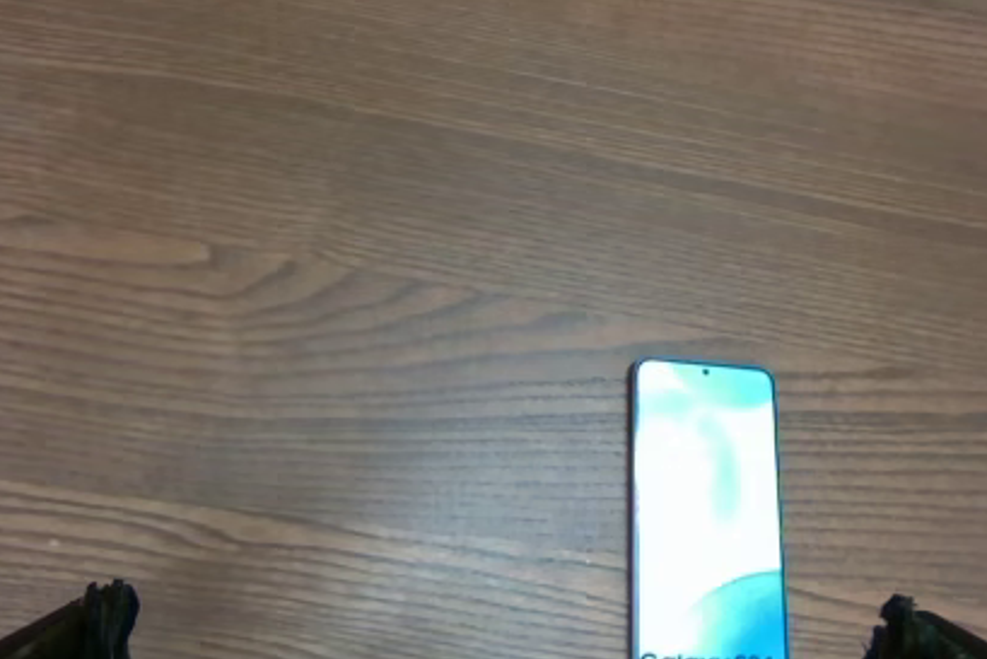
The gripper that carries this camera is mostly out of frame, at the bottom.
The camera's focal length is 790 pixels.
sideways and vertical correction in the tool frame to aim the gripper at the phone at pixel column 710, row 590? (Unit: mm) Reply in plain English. Aligning the claw with the phone at pixel column 710, row 590 in the gripper frame takes 93 millimeters to the right and 182 millimeters down.
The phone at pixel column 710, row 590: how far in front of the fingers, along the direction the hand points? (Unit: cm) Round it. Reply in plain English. The gripper's remaining advance to be level with the phone at pixel column 710, row 590 is 21 centimeters.
